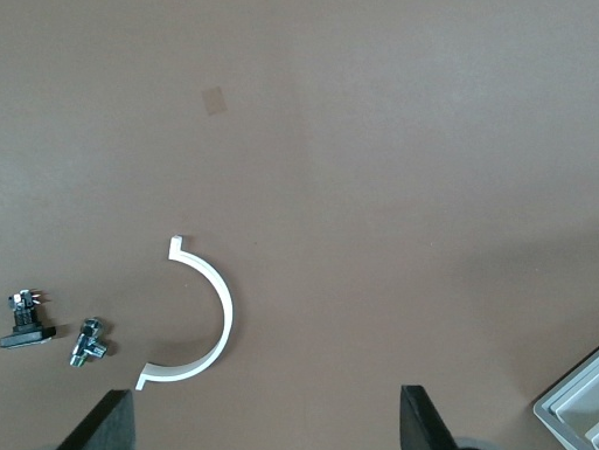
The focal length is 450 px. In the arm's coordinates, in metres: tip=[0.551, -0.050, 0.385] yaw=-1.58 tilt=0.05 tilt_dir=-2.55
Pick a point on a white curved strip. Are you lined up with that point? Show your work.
White curved strip: at (152, 373)
Spot straight below the gripper: (280, 236)
Error right in the picture ≈ -0.161 m
Error up in the picture ≈ -0.162 m
Picture right, in the arm's axes = (cos(yaw), sin(yaw)) = (cos(-1.58), sin(-1.58)) = (-0.009, -1.000)
Picture up, in the arm's axes = (-sin(yaw), cos(yaw)) = (1.000, -0.009)
Move = error right × picture right + error up × picture up = -0.161 × (-0.009, -1.000) + (-0.162) × (1.000, -0.009) = (-0.161, 0.162) m
Goal = tip + move = (0.551, -0.050) + (-0.161, 0.162) = (0.390, 0.112) m
Distance to move = √((-0.161)² + 0.162²) = 0.228 m
Lined up (within 0.02 m)? 0.228 ≥ 0.02, so no
